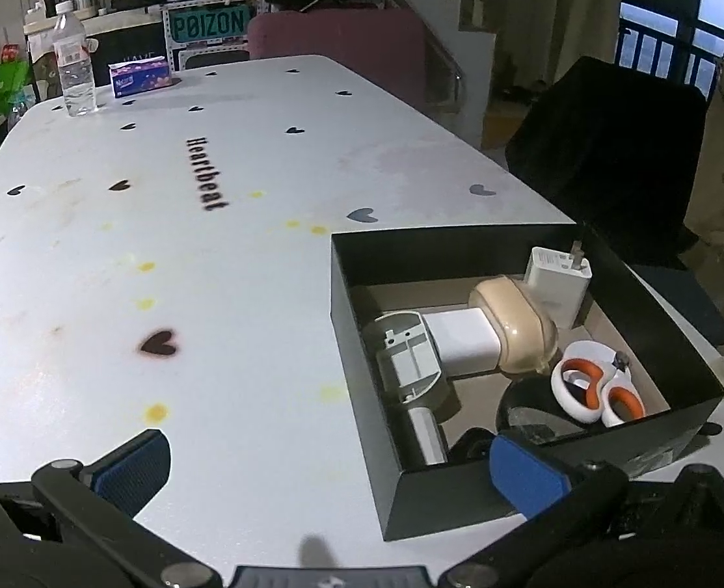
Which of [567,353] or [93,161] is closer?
[567,353]

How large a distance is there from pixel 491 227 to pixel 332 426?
170 millimetres

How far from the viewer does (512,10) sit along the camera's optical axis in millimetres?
2322

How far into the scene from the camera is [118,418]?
26.0cm

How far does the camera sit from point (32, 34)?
55.99 inches

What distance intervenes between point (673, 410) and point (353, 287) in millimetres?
214

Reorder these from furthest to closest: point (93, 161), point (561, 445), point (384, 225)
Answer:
1. point (93, 161)
2. point (384, 225)
3. point (561, 445)

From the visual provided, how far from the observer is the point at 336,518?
8.82 inches

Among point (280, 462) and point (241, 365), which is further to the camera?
point (241, 365)

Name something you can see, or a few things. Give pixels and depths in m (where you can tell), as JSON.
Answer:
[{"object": "beige case", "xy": [516, 328], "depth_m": 0.283}, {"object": "black open box", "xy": [461, 497], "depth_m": 0.194}, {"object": "water bottle", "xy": [75, 62]}, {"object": "white plug charger", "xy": [557, 281], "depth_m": 0.317}, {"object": "white heart-print table", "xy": [201, 302], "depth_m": 0.348}, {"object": "white adapter", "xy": [461, 345], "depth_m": 0.285}]

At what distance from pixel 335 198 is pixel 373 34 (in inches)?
61.01

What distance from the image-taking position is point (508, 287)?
30.7 centimetres

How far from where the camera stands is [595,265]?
1.062 ft

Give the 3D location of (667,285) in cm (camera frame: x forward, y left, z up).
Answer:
(94.8, -69.4, 2.9)

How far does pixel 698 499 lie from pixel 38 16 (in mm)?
2229

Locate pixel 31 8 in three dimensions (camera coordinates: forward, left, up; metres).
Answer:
(1.420, 1.347, 1.236)

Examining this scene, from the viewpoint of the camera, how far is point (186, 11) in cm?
159.3

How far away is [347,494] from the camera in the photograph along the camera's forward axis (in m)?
0.24
